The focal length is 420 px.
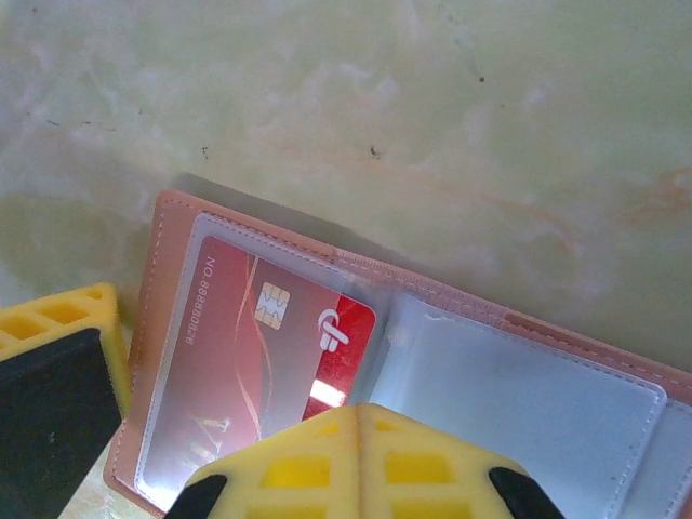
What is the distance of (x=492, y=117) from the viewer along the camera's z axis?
0.323ft

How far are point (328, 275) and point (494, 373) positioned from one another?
4.6 cm

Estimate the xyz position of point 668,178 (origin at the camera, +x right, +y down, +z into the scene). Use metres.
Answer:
(0.067, -0.017, 0.087)

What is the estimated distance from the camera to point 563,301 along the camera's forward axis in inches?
3.77

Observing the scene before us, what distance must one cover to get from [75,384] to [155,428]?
0.037 meters

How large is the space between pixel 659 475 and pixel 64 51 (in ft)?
0.684

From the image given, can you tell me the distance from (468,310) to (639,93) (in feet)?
0.194

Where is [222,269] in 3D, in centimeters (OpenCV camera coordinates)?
(-3.5, 0.3, 11.7)

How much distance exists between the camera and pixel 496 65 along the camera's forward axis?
97mm

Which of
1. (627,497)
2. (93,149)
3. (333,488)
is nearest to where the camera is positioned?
(333,488)

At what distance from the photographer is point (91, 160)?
144 millimetres

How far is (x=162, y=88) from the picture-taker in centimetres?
13.1

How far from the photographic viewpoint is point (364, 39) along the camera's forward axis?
0.108 m

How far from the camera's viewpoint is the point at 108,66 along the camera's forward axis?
138 millimetres

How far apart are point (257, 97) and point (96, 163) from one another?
66 millimetres

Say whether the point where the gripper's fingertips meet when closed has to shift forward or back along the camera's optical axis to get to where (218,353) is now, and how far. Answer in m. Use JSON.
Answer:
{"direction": "forward", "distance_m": 0.027}

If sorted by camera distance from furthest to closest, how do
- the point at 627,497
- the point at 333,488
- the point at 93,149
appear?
the point at 93,149 > the point at 627,497 > the point at 333,488

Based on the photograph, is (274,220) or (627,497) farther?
(274,220)

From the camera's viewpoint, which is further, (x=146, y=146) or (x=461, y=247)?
(x=146, y=146)

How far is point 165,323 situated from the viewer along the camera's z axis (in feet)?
0.418

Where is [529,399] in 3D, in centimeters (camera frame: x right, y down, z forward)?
(4.1, 3.2, 9.5)

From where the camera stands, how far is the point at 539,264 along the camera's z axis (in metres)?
0.097

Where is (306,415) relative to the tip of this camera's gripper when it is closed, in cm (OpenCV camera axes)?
(-1.3, 0.5, 1.9)

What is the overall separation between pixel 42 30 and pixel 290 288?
133 millimetres

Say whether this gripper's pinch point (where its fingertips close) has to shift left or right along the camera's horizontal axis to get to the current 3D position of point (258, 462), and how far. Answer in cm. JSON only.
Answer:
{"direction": "left", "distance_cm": 1.6}

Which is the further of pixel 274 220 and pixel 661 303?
pixel 274 220

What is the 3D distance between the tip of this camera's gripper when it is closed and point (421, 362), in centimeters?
2.2
